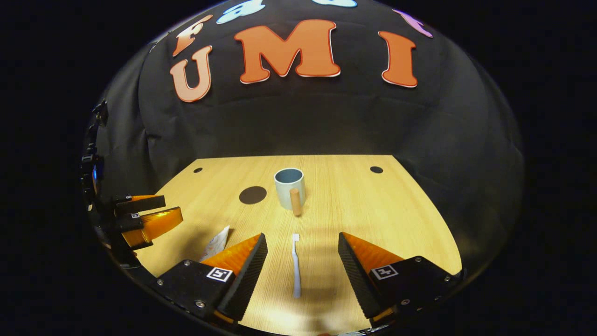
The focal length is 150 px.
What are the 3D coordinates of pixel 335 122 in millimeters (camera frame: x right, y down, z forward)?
(160, -251, 619)

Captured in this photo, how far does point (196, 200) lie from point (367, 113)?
849 millimetres

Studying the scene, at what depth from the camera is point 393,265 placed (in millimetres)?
70

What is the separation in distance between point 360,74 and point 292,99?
320mm

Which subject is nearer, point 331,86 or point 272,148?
point 331,86

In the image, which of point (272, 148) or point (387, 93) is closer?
point (387, 93)

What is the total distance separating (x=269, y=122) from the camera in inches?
25.67

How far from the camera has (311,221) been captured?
0.407 metres

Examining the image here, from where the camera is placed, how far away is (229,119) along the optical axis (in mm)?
616

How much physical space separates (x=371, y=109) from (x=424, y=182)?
21.94 inches

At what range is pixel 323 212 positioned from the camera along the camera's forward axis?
43.3 cm

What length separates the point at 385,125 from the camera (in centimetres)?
58.8

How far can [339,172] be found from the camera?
1.997 feet

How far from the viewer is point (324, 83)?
1.663ft

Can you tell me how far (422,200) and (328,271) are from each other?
0.437 metres

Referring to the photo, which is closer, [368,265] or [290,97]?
[368,265]

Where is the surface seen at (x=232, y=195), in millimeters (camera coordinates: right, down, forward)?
(-256, 102, 529)

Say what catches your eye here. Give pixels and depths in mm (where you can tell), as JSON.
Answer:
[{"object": "cup", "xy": [289, 187]}, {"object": "white toothbrush", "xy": [295, 266], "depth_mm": 284}, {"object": "toothpaste", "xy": [215, 243]}]
